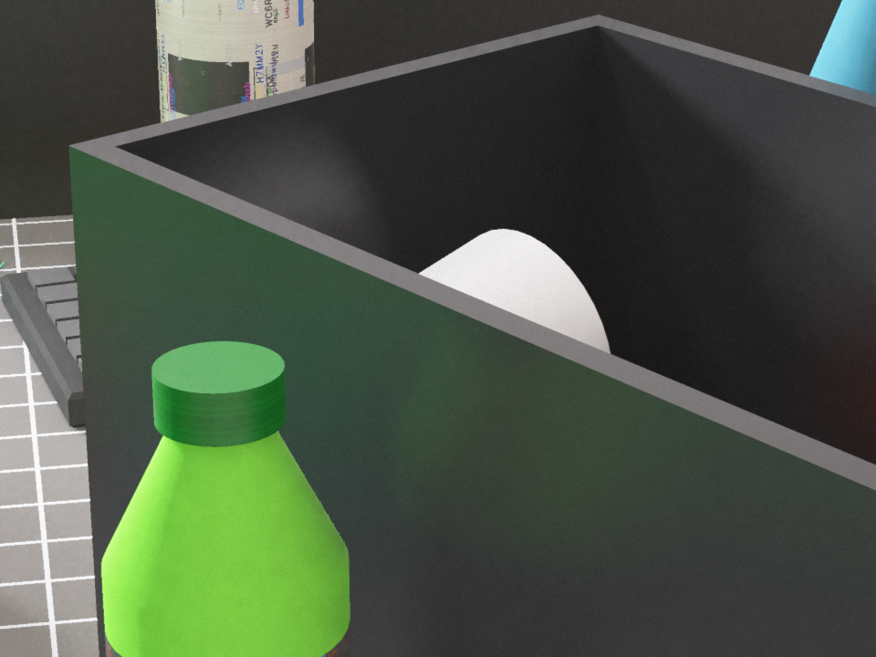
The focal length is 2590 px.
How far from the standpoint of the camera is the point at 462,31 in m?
1.274

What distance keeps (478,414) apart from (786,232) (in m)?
0.207

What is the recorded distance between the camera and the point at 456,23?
127.2 cm

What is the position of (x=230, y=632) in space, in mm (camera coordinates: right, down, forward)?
(-46, 68, 580)

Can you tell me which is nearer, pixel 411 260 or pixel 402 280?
pixel 402 280

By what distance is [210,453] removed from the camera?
580mm

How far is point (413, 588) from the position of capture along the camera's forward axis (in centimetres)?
63.3

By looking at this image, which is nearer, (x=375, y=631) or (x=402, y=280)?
(x=402, y=280)

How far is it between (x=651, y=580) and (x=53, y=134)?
745 millimetres

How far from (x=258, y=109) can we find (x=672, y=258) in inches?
6.04

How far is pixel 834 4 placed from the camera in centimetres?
130.4

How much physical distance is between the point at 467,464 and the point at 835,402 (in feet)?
0.675

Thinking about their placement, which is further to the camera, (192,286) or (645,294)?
(645,294)

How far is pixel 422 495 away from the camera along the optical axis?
0.620m

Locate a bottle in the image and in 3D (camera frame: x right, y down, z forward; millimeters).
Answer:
(224, 524), at (-48, 44, 580)

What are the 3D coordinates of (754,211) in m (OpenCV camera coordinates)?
(0.095, -0.035, 0.781)

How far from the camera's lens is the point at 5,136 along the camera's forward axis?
1252mm

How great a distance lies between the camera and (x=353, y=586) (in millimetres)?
653
